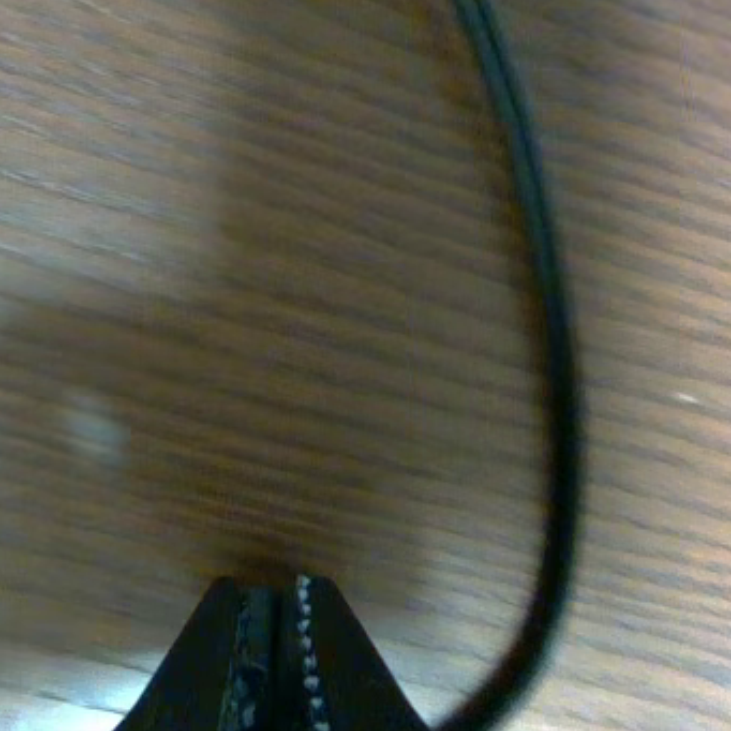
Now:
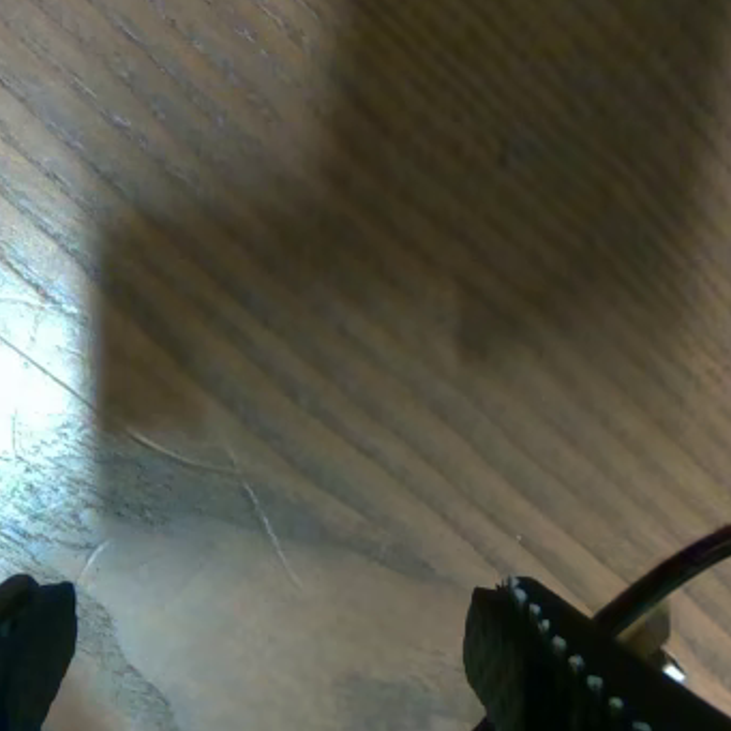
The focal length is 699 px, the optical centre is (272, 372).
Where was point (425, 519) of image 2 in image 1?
out of view
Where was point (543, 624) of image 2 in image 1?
on the gripper
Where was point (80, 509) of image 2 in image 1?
out of view
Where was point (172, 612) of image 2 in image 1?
out of view
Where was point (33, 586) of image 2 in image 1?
on the gripper
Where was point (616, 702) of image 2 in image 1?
on the gripper
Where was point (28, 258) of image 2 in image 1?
out of view
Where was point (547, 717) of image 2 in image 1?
on the gripper
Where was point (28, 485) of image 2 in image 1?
out of view
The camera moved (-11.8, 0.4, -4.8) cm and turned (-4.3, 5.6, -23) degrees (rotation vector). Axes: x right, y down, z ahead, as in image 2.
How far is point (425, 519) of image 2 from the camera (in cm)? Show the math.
Match in image 1: out of view, so can't triangulate
Depth by eye ≈ 14.3 cm
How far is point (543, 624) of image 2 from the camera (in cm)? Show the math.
Match in image 1: it moves with the camera, so can't triangulate
Depth by eye ≈ 8.0 cm
